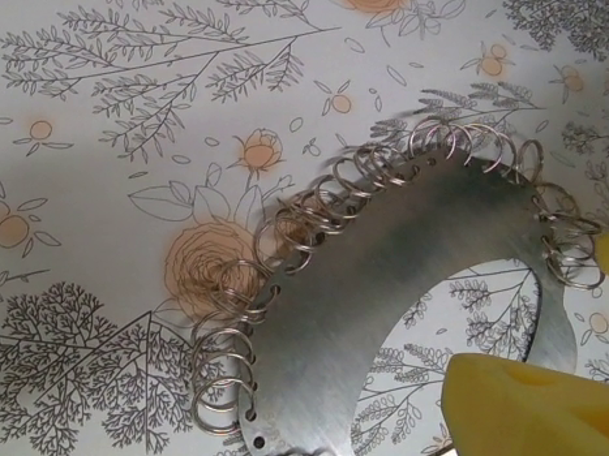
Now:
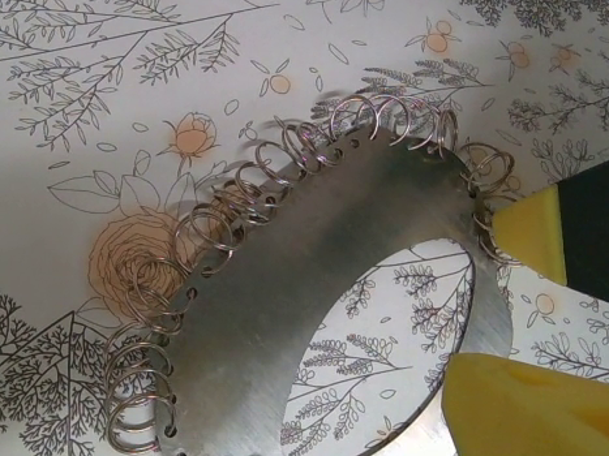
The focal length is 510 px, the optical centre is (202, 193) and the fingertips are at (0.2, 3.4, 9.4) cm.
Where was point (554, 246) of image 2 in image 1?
out of view
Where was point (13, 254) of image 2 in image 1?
[97, 256]
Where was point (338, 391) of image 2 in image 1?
[395, 397]
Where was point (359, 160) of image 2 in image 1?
[434, 178]
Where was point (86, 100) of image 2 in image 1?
[163, 116]
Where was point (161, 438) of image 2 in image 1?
[241, 421]
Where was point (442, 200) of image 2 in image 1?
[513, 221]
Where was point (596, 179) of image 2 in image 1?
out of view
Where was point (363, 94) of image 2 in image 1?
[420, 114]
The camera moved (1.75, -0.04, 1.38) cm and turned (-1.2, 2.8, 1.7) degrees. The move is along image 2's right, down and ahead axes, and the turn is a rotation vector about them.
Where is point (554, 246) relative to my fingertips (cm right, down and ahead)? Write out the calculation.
In image 1: out of view, so can't triangulate
Depth by eye ≈ 17.1 cm
Right of the camera ≈ 12.0 cm
Down from the camera ≈ 1.8 cm
From the fingertips = (right, down, depth) − fingertips = (12.0, 1.8, 17.1) − (0.2, 3.4, 9.4) = (11.8, -1.6, 7.7) cm
Would closing now pinch that exact spot? no
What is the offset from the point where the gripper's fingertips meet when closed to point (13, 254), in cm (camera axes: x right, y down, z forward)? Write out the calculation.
In image 1: (97, 256)
Lens distortion: small
Corrected for the turn = (97, 256) rotated by (1.2, -2.8, -1.7) degrees = (73, 249)
Shift in x = 73 − 13 = 60 px
Pixels from centre = 73 − 202 = -129 px
Depth = (focal length × move right − pixels from centre × move ahead) ÷ shift = (510 × 1.75 − (-129) × 1.38) ÷ 60 = (892.5 − (-178.02)) ÷ 60 = 1070.52 ÷ 60 = 17.8 cm
Right of the camera = (x − centre x) × depth ÷ focal length = (13 − 202) × 17.8 ÷ 510 = -6.6 cm
Down from the camera = (y − centre y) × depth ÷ focal length = (254 − 193) × 17.8 ÷ 510 = 2.1 cm
From the fingertips = (right, down, depth) − fingertips = (-6.6, 2.1, 17.8) − (0.2, 3.4, 9.4) = (-6.8, -1.3, 8.4) cm
Would closing now pinch that exact spot? no
